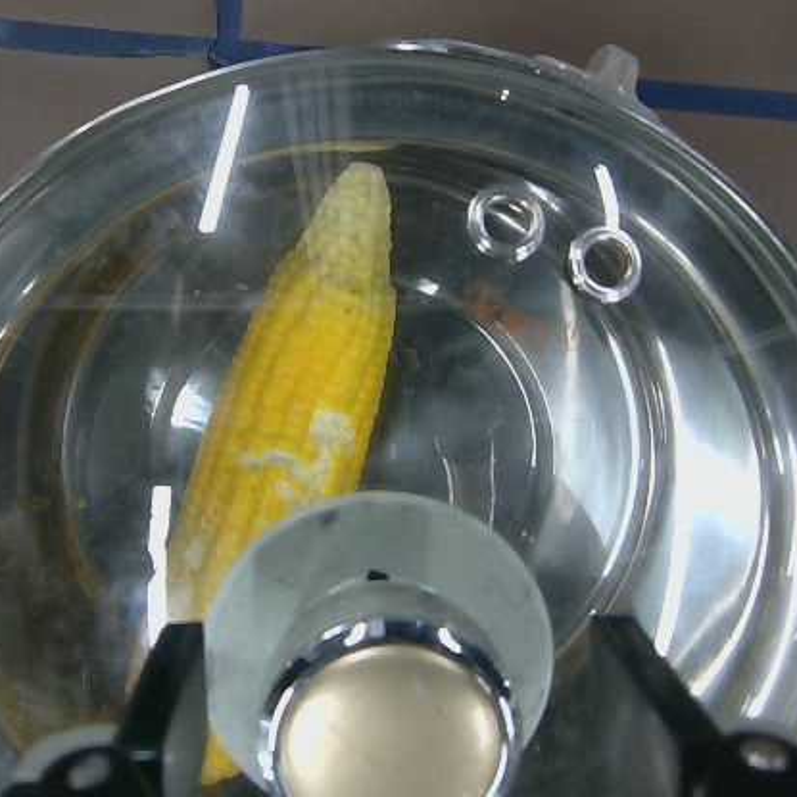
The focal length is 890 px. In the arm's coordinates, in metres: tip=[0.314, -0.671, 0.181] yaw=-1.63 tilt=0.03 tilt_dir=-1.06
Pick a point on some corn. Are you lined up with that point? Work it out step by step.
Corn: pixel (289, 433)
Going straight down, the gripper lands at: (394, 657)
Gap right in the image ≈ -0.020 m
Gap up in the image ≈ 0.025 m
Image right, in the arm's axes = (cos(yaw), sin(yaw)) = (cos(-1.63), sin(-1.63)) = (-0.059, -0.998)
Image up, in the arm's axes = (-sin(yaw), cos(yaw)) = (0.998, -0.059)
Move = gap right × image right + gap up × image up = -0.020 × (-0.059, -0.998) + 0.025 × (0.998, -0.059) = (0.026, 0.018) m
Target = tip + move = (0.314, -0.671) + (0.026, 0.018) = (0.340, -0.653) m
Distance to move = √(0.026² + 0.018²) = 0.032 m
Lined up (within 0.02 m)? 0.032 ≥ 0.02, so no
